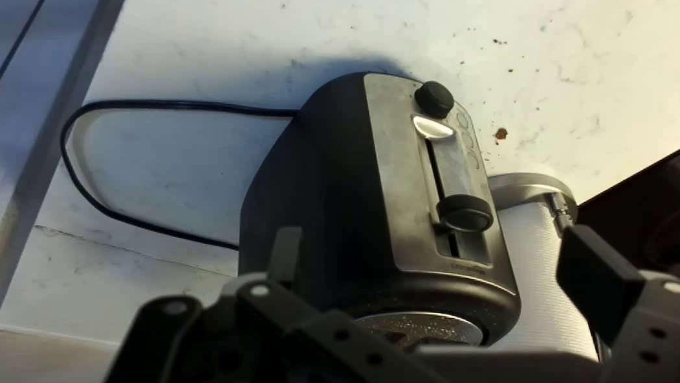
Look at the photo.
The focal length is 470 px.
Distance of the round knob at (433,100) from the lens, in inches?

That's 13.2 inches.

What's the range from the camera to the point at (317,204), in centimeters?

I'd estimate 30.6 centimeters.

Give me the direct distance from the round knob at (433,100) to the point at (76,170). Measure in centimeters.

Estimated: 32.8 centimeters.

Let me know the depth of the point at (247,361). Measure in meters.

The camera is 0.116 meters from the point at (247,361).

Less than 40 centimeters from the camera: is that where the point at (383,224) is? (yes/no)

Yes.

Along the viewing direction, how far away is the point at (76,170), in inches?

The point at (76,170) sits about 17.3 inches away.

